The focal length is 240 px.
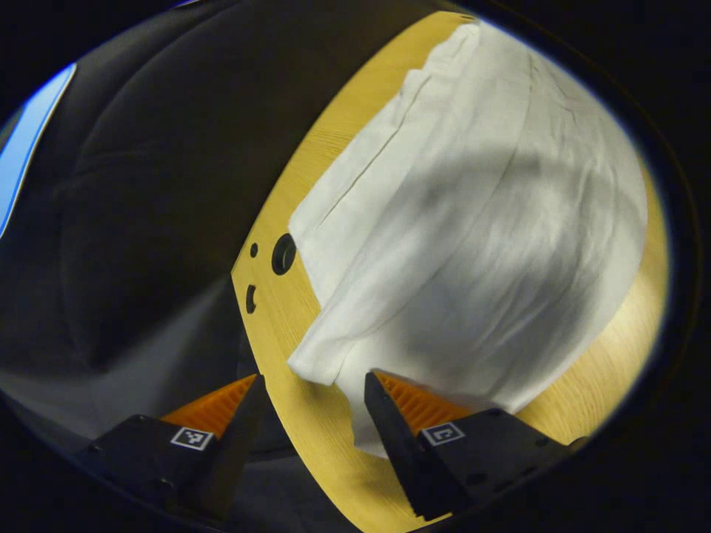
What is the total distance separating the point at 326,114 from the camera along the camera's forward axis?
13.65 inches

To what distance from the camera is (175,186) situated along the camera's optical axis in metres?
0.265

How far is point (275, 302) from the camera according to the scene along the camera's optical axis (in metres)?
0.317

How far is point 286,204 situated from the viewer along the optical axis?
361mm

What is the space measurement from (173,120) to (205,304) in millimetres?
431

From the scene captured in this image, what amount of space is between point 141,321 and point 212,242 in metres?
0.259

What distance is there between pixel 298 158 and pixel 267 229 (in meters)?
0.155

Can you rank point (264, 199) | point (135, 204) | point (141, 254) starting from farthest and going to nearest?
point (264, 199), point (141, 254), point (135, 204)

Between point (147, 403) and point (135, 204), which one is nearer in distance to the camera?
point (135, 204)

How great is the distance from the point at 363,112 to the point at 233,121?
194 mm

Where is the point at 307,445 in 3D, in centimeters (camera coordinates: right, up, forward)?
(-4.4, -24.5, 20.5)

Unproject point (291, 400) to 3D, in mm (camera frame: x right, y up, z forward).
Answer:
(-72, -192, 245)

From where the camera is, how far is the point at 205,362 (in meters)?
0.431

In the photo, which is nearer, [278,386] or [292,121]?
[278,386]

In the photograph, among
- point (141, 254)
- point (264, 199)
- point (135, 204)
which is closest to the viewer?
point (135, 204)

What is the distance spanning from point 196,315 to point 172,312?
0.186 feet

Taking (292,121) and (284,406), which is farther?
(292,121)

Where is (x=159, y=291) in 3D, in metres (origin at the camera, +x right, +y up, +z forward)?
(-0.386, -0.056, 0.352)

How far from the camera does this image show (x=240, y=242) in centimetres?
44.8

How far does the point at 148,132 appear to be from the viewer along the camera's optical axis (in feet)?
0.558

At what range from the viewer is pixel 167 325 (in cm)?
37.5

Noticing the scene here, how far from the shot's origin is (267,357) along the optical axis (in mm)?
301

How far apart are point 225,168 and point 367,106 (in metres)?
0.251
